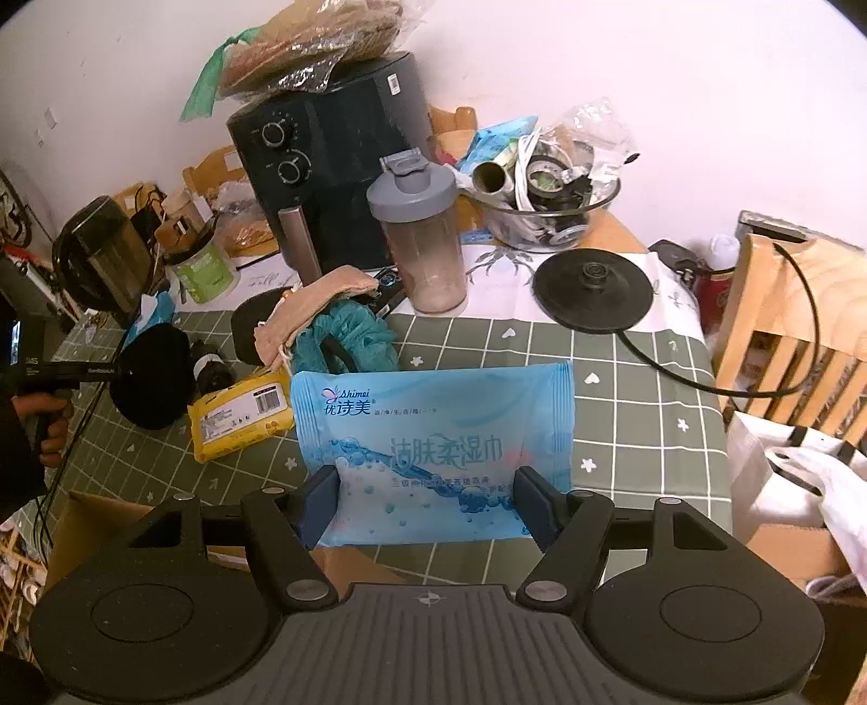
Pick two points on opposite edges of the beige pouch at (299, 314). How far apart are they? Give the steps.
Real span ≈ 11.5 cm
Endpoints: (256, 349), (357, 269)
Apparent span = √((357 − 256)² + (349 − 269)²) = 129 px
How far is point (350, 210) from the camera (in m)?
0.463
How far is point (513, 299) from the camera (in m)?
0.469
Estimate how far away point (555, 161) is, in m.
0.434
